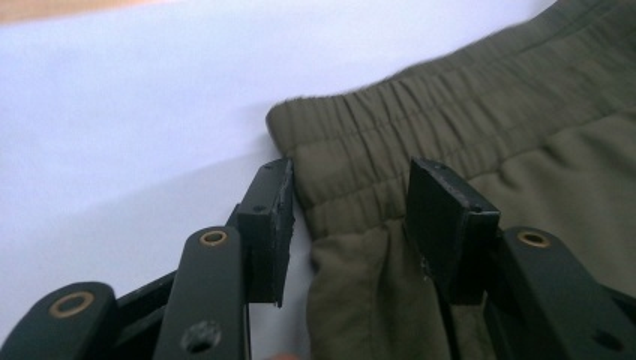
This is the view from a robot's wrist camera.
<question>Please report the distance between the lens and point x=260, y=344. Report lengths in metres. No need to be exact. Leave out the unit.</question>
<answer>0.10</answer>
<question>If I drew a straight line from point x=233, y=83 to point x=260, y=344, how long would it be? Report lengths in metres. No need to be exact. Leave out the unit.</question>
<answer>0.10</answer>
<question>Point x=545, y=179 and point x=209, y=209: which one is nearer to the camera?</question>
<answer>point x=209, y=209</answer>
